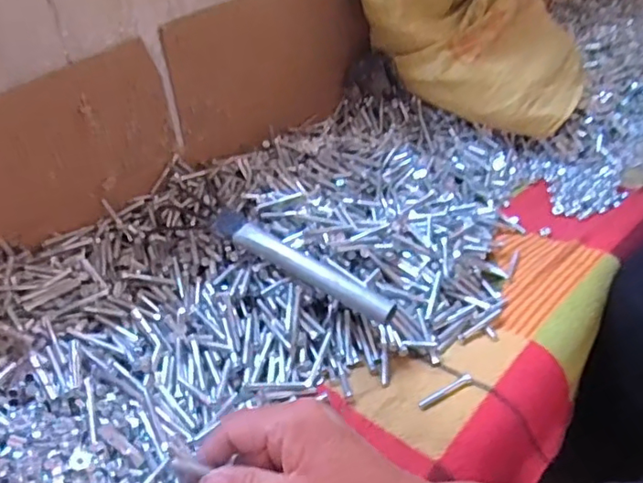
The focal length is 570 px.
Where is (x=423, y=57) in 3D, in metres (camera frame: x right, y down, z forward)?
(0.150, -0.273, 0.846)

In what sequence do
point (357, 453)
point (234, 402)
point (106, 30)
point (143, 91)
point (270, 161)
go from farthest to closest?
1. point (270, 161)
2. point (143, 91)
3. point (106, 30)
4. point (234, 402)
5. point (357, 453)

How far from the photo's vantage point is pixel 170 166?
0.731m

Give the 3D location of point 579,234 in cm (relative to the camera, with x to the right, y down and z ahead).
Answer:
(34.0, -0.9, 75.6)

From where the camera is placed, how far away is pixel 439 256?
0.639 meters

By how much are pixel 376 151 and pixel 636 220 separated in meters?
0.362

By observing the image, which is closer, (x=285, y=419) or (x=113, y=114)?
(x=285, y=419)

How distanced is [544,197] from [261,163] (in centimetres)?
41.2

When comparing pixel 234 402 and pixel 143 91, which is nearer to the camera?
pixel 234 402

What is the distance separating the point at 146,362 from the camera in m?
0.536

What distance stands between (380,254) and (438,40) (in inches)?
15.62

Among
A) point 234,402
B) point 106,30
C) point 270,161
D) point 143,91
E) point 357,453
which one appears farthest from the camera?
point 270,161

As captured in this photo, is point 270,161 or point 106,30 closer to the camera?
point 106,30

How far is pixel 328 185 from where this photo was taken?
74.9 centimetres

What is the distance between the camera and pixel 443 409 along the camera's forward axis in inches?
20.39

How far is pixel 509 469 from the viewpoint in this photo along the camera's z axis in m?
0.486

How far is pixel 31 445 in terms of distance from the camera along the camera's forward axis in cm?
44.6

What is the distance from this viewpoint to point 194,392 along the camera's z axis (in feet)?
1.694

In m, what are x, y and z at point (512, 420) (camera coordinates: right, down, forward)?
(0.172, 0.161, 0.514)

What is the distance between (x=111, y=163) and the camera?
659mm

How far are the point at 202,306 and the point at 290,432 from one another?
307 mm

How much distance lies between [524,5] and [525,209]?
39.2 cm

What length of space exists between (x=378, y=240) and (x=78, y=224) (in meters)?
0.344
